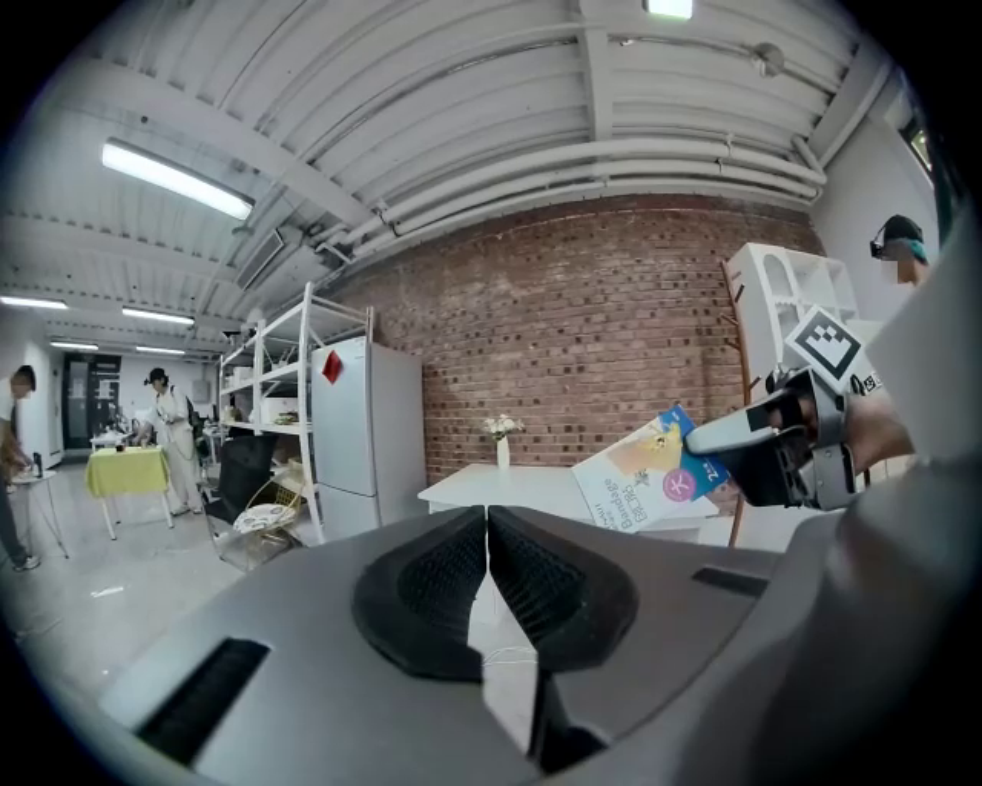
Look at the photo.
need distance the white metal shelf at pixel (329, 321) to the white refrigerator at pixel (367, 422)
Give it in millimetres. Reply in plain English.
I get 1168 mm.
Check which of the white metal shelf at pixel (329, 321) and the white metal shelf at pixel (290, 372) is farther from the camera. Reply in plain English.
The farther one is the white metal shelf at pixel (329, 321).
